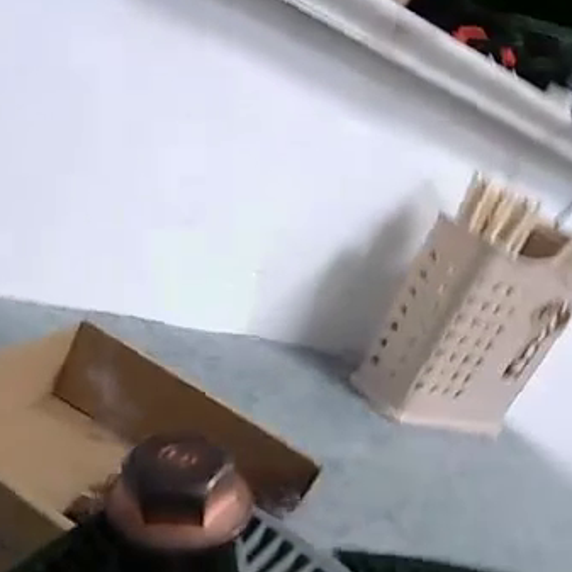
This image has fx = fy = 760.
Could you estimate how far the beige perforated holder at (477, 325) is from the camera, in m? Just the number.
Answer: 0.593
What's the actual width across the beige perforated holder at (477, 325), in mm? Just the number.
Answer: 133
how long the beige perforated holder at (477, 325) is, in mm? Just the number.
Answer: 196
